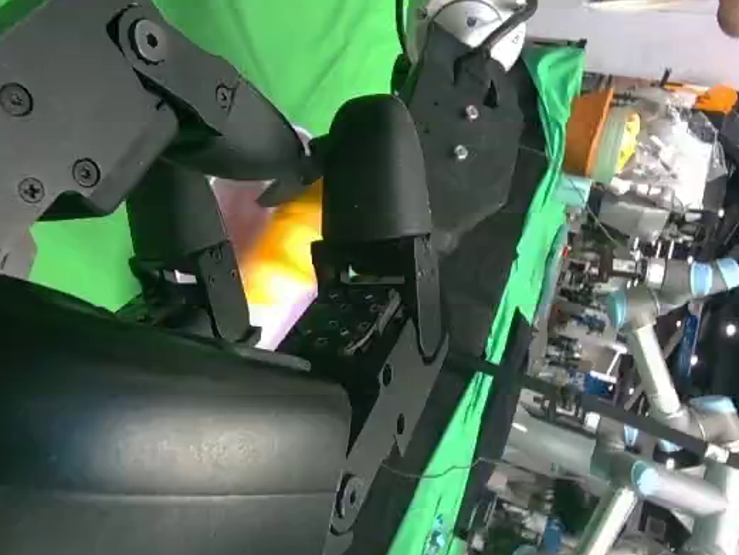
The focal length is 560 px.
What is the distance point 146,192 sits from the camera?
13.1 cm

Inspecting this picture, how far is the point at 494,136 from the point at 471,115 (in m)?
0.013

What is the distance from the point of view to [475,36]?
0.232 m

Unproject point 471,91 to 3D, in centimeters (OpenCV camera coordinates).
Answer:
(4.1, -7.6, 22.5)

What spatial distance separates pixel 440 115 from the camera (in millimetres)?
221

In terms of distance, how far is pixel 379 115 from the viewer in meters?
0.116

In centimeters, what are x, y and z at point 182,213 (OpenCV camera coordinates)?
(-4.6, -1.6, 13.4)

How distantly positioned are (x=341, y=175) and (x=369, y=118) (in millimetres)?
13

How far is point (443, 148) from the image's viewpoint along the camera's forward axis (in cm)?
22.0

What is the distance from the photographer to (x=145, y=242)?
0.134 metres

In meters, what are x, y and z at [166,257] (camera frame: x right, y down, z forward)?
(-0.049, -0.005, 0.134)

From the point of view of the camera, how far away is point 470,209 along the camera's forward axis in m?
0.225

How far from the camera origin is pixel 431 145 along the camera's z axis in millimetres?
219

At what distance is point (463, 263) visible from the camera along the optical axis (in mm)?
982
